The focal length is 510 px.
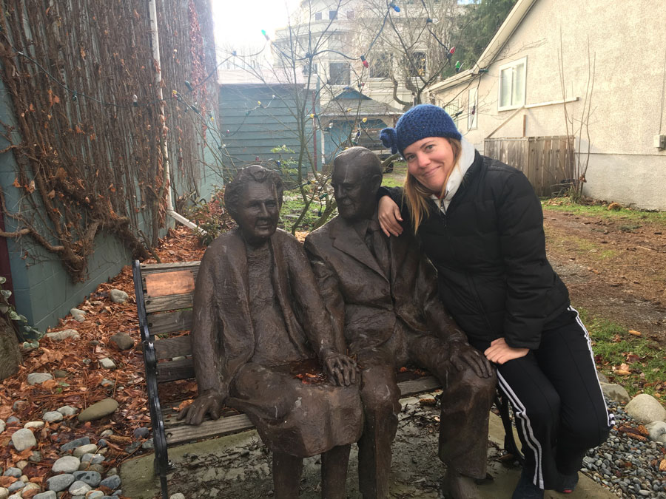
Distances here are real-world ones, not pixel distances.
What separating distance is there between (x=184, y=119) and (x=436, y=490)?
26.7 ft

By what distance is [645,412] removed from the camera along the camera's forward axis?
3.44 meters

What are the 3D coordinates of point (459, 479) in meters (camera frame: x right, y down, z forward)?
(0.62, 1.13, 2.51)

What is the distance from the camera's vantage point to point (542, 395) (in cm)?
235

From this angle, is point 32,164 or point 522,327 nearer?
point 522,327

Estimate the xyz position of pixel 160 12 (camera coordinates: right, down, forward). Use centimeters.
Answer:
(-266, -367, 786)

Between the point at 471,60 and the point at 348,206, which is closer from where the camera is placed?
the point at 348,206

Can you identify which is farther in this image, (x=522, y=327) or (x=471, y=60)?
(x=471, y=60)

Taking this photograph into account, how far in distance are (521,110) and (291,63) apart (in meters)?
11.6

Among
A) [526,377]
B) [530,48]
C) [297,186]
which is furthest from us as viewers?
[530,48]

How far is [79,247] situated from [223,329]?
8.86ft

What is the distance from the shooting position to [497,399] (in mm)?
3051

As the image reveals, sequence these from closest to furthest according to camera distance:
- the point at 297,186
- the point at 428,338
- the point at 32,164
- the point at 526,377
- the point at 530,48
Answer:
the point at 526,377 < the point at 428,338 < the point at 32,164 < the point at 297,186 < the point at 530,48

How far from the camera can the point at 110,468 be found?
2967mm

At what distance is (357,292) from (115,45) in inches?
185

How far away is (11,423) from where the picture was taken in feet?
10.5

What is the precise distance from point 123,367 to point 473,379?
2.88 m

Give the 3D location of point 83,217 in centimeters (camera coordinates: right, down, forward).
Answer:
(-240, -31, 491)

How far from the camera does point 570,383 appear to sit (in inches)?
94.3

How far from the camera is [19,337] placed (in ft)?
12.8

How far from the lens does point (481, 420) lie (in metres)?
2.43

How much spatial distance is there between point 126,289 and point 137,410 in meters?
2.12

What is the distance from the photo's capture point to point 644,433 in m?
3.29
